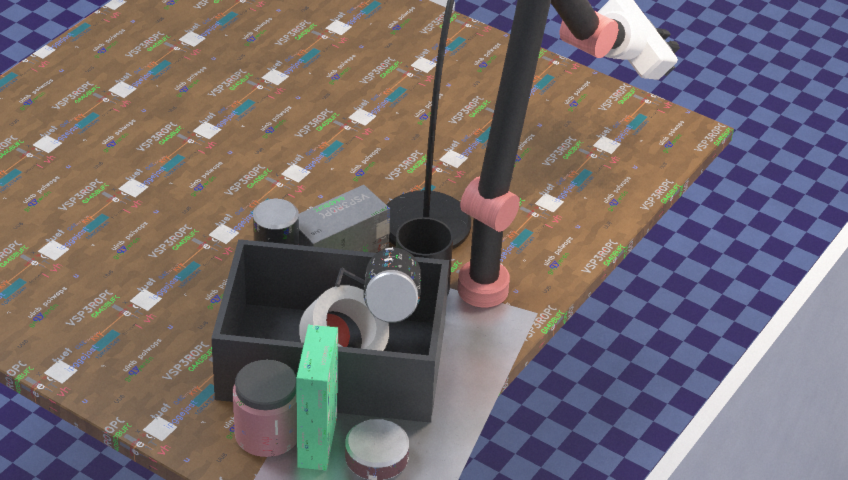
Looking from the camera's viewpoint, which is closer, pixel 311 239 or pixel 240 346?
pixel 240 346

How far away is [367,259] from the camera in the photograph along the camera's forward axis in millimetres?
2576

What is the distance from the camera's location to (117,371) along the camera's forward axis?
2554 millimetres

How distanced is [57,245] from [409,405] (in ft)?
2.057

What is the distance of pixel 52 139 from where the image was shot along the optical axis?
2.929m

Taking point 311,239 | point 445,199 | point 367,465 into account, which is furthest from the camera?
point 445,199

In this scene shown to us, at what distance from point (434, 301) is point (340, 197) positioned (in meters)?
0.235

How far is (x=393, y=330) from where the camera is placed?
2631 millimetres

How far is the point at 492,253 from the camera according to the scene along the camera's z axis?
2.625 m

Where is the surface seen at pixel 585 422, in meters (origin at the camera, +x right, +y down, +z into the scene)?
(0.318, 0.359, 3.605)

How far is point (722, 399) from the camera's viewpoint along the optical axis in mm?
2146

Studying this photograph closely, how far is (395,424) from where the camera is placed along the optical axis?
2.452 metres

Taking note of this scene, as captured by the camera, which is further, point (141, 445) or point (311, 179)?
point (311, 179)

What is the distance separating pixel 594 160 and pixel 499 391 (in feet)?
1.782

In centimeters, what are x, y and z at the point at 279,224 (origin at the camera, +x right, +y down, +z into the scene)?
(-20.6, -2.2, 261.4)

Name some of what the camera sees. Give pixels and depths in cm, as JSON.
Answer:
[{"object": "jar", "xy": [392, 285], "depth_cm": 244.0}]

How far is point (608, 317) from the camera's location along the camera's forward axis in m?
3.829

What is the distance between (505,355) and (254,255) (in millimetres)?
384
